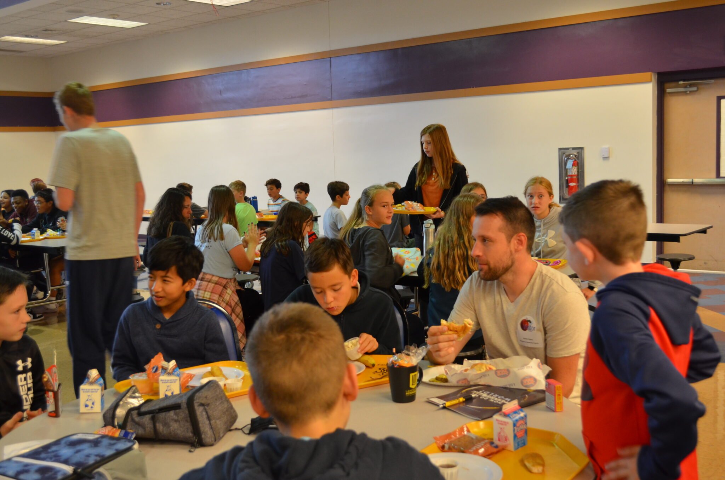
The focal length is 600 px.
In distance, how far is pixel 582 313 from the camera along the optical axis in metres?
2.24

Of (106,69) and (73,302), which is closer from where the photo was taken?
(73,302)

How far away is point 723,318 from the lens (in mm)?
5418

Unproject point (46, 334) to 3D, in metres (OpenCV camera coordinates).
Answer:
(-3.23, 0.97, 6.11)

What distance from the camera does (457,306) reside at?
2488mm

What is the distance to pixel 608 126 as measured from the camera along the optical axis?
762 cm

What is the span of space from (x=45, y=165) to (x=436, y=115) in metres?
11.1

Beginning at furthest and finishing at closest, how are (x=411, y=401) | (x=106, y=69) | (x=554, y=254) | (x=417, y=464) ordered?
(x=106, y=69) > (x=554, y=254) > (x=411, y=401) > (x=417, y=464)

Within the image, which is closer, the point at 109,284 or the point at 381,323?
the point at 381,323

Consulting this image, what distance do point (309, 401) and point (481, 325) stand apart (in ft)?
4.96

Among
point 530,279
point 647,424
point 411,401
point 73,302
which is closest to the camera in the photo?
point 647,424

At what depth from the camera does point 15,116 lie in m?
14.6

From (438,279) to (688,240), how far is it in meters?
5.64

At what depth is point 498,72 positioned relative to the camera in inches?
329

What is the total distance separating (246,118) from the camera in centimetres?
1143

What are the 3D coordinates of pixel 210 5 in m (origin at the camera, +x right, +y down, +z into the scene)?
(-2.54, -3.93, 9.99)

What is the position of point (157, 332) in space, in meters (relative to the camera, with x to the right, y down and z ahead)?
(-0.90, 0.41, 2.63)

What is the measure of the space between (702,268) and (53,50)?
13.9m

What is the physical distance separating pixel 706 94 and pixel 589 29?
63.0 inches

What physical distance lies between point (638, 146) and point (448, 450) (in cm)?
691

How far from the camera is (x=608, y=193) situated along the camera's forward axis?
144 centimetres

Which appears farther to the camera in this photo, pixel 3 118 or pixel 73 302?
pixel 3 118

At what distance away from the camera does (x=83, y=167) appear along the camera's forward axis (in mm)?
3469
